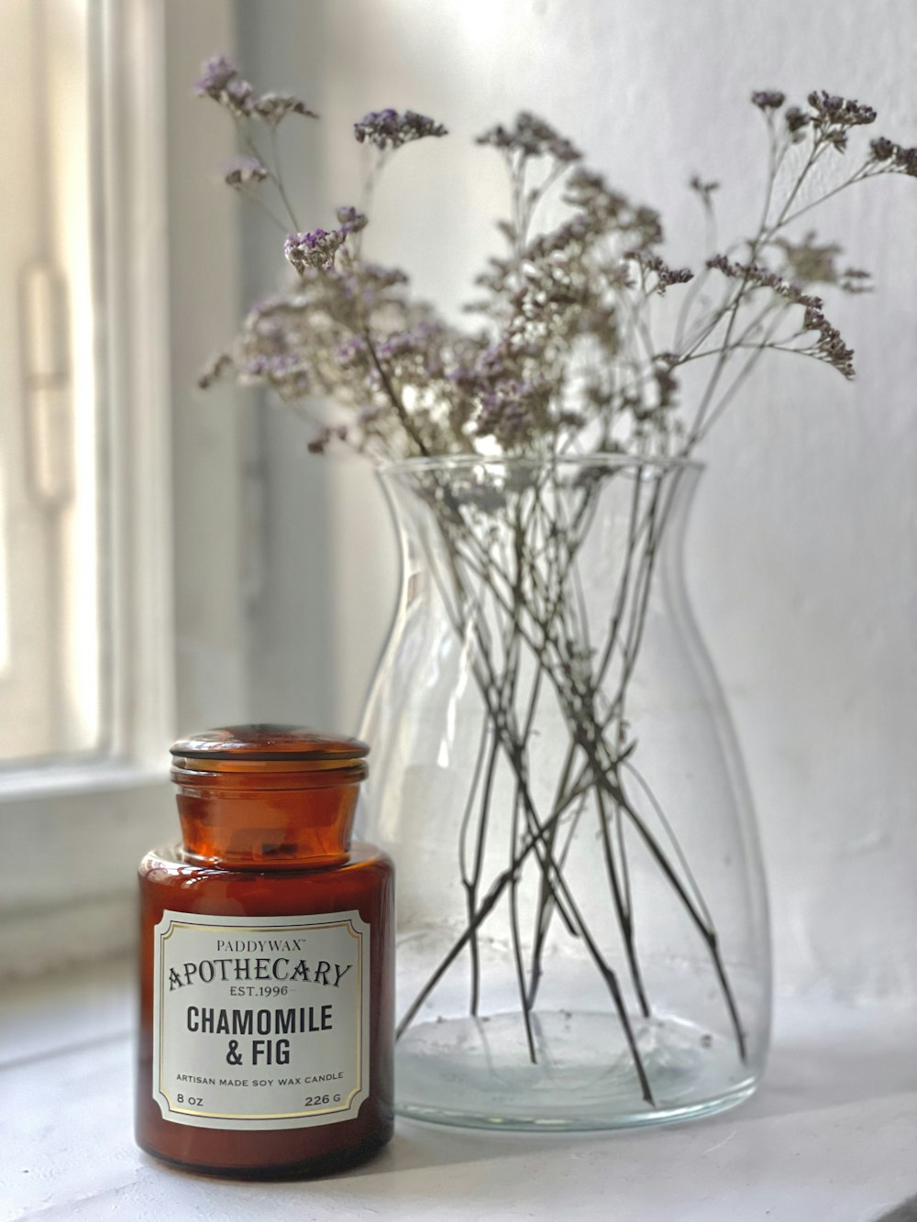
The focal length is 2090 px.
object width the glass vase @ (561,807)	13.0 cm
the glass vase @ (561,807) length	23.0 cm
the amber glass candle jar @ (266,963) estimated length	13.6 cm
grip width for the amber glass candle jar @ (266,963)	7.6 cm
width of the cream label @ (260,1019) in scene	7.0 cm
